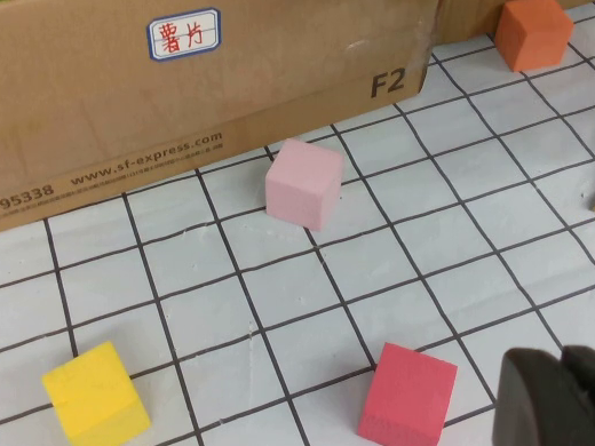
- Which has the larger depth value, point (571, 377) or point (87, 76)?
= point (87, 76)
- From this vantage point, how far off is point (167, 259)? Measure in centimeters. Leave out the unit.
= 40.7
- Estimate the true distance between point (167, 259) and point (486, 372). Measure in centimeters. Leave out the unit.
= 18.9
